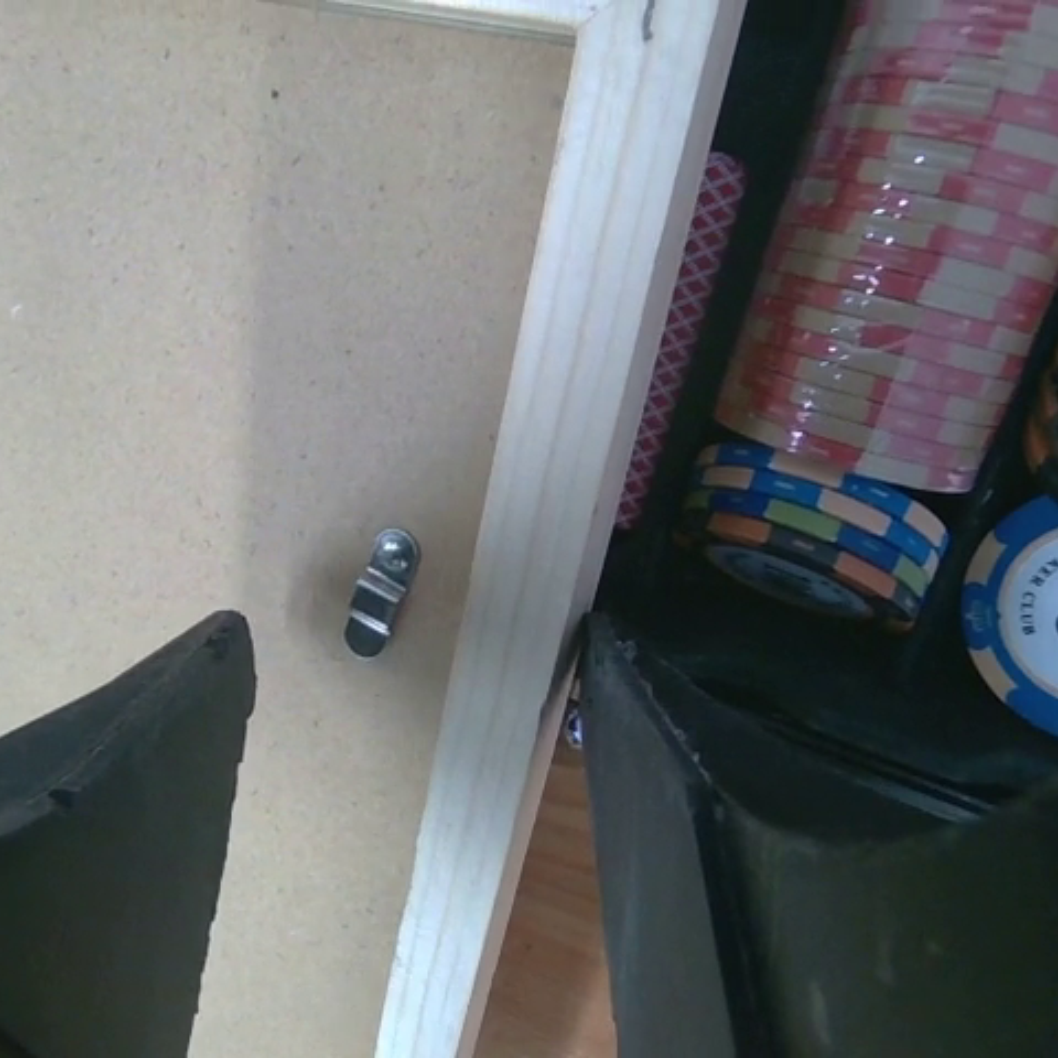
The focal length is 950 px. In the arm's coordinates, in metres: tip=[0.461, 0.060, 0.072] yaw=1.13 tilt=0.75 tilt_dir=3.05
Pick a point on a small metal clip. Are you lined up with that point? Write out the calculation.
Small metal clip: at (389, 574)
Where the gripper would land if it went straight down: (433, 613)
Offset right in the picture ≈ -0.007 m
Offset up in the picture ≈ 0.008 m
Picture right, in the arm's axes = (cos(yaw), sin(yaw)) = (cos(1.13), sin(1.13)) = (0.427, 0.904)
Picture up, in the arm's axes = (-sin(yaw), cos(yaw)) = (-0.904, 0.427)
Move = offset right × picture right + offset up × picture up = -0.007 × (0.427, 0.904) + 0.008 × (-0.904, 0.427) = (-0.010, -0.003) m
New position = tip + move = (0.461, 0.060) + (-0.010, -0.003) = (0.451, 0.057) m
Length of the move = √((-0.010)² + (-0.003)²) = 0.010 m
Lined up (within 0.02 m)? 0.010 < 0.02, so yes
